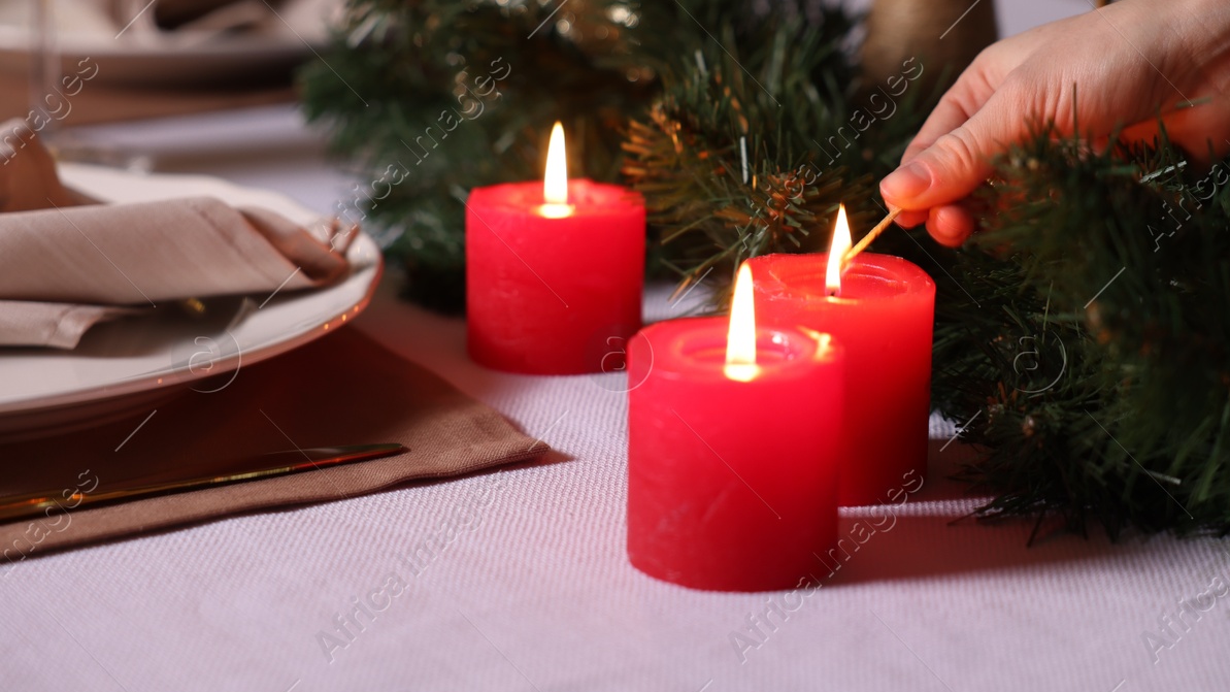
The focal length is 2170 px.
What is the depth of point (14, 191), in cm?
74.8
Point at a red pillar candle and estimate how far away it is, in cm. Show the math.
Pixel: (733, 452)
Edge pixels: (733, 591), (742, 267)
Apparent size = sqrt((742 - 733)^2 + (591 - 267)^2) = 324 px
Real size: about 9.4 cm
Distance from the camera = focal length * real size / apparent size = 2170 * 9.4 / 324 = 63.0 cm
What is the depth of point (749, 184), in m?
0.74
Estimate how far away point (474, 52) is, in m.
0.85
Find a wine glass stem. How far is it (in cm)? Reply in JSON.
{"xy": [45, 3], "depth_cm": 93.7}
